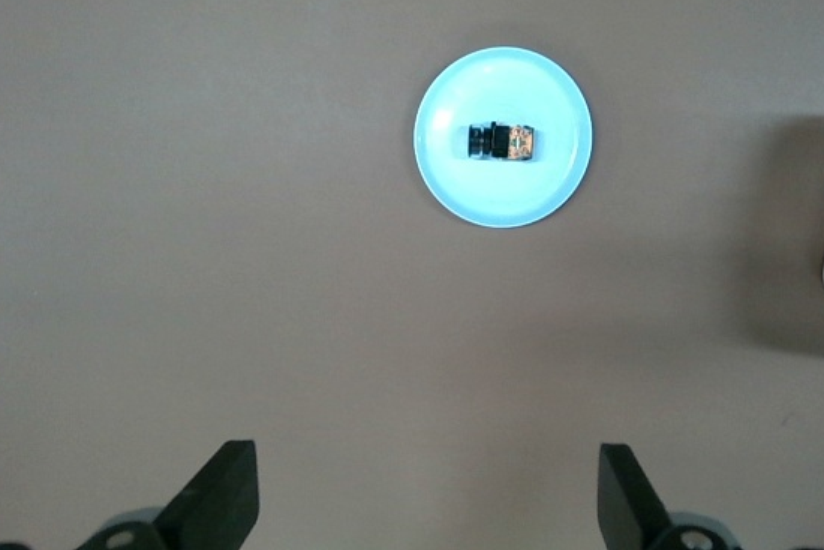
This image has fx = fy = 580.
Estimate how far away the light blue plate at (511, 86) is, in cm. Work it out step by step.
Real size ≈ 18.5 cm
Opposite edges: (502, 48), (502, 227)
Size in the image = 227 − 48 = 179 px
Depth = focal length × real size / size in the image = 580 × 18.5 / 179 = 59.9 cm
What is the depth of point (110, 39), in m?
0.627
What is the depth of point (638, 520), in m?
0.116
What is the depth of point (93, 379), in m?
0.689
